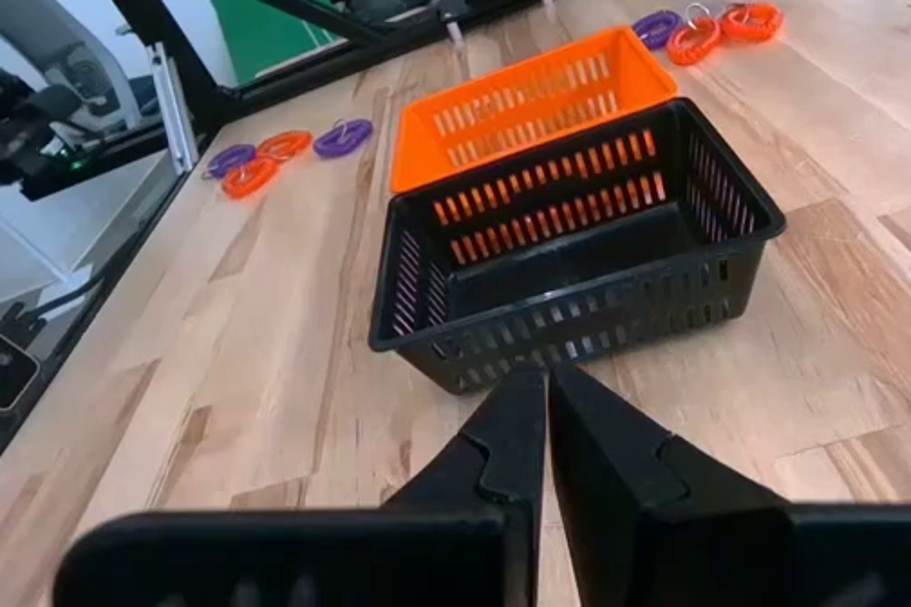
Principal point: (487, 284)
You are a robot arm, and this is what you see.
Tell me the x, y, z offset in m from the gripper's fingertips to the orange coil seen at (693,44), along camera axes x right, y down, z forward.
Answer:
0.141, -0.199, 0.332
